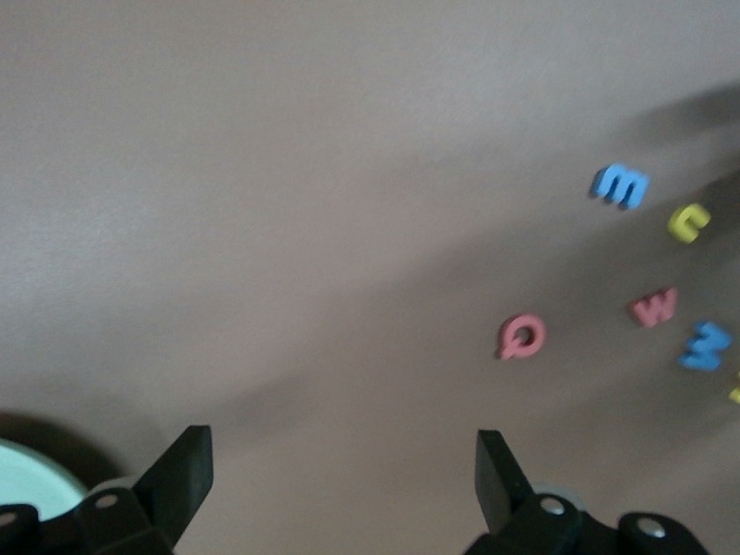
my fingertips and the red W-shaped letter at pixel (653, 309): how far apart? No need to be exact. -> 30 centimeters
How far does the hand need to go straight ahead to be even with the pink letter at pixel (512, 347)? No need to be exact. -> 18 centimeters
Is the pink letter at pixel (512, 347) sitting left or right of the fingertips? -> right
